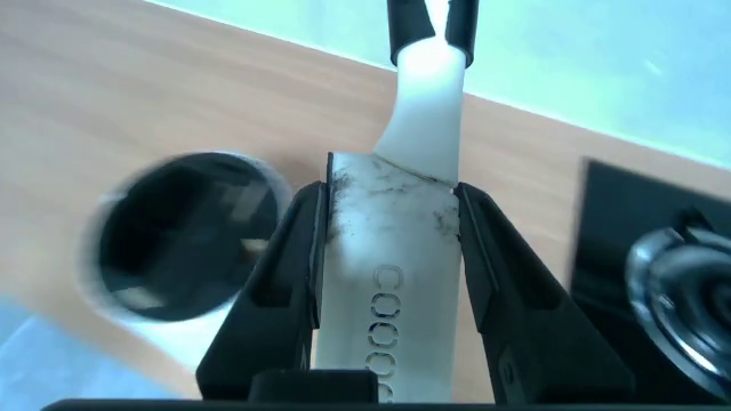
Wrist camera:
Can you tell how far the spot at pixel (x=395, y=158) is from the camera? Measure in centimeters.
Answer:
14.9
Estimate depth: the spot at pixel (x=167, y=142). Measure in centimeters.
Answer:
56.3
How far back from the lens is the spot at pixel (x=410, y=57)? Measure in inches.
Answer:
6.9
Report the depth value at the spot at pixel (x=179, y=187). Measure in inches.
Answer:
11.7
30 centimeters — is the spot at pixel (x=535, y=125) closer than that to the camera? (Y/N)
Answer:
N
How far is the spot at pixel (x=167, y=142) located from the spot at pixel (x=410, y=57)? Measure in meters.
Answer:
0.503
